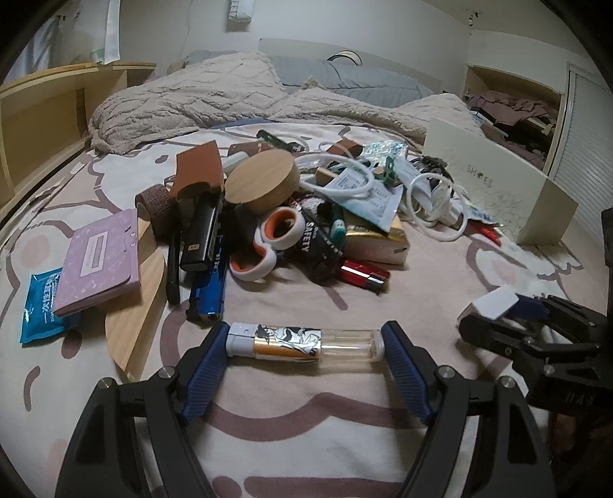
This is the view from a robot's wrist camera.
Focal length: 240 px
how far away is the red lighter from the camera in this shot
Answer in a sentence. It's 15.2 centimeters away.
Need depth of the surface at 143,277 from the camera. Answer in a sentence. The depth is 11.9 centimeters.
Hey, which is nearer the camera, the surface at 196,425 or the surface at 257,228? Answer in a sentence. The surface at 196,425 is closer to the camera.
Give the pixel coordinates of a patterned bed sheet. 441,276
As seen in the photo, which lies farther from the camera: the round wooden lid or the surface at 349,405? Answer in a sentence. It's the round wooden lid.
